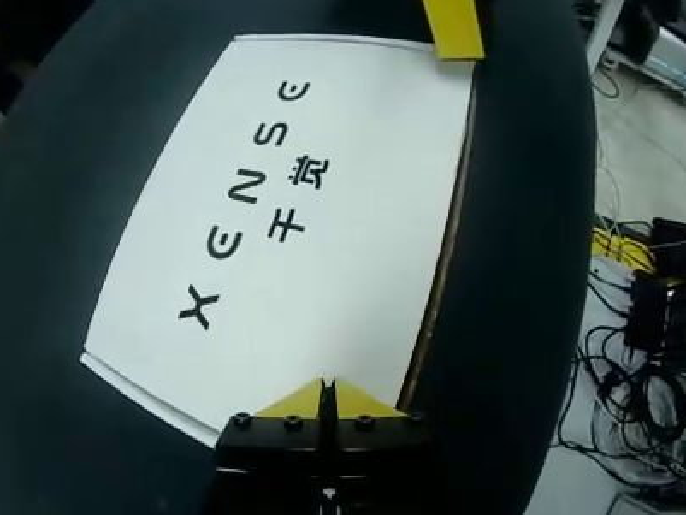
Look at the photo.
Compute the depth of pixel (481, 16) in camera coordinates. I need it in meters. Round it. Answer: 0.12 meters
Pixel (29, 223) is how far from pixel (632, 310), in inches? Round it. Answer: 45 inches
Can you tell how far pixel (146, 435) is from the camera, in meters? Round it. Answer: 0.16 meters
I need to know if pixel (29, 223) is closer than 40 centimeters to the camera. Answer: yep
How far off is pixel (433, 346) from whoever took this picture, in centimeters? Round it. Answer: 15 centimeters
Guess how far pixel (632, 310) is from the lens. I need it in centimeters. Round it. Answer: 70 centimeters
